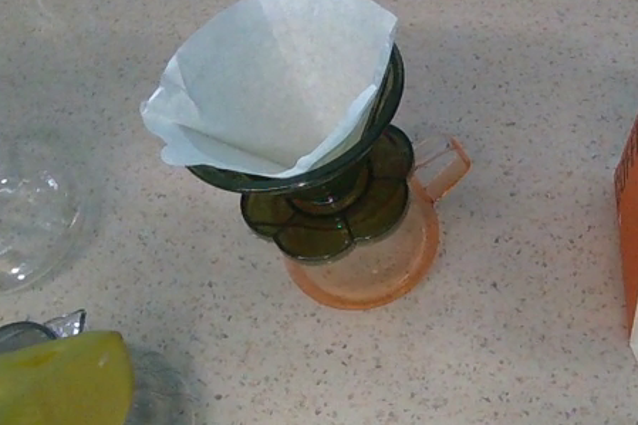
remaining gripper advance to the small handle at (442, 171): 25.7 cm.
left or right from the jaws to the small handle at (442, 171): Right.
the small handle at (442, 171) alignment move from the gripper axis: Right by 2.8 cm, down by 10.2 cm.
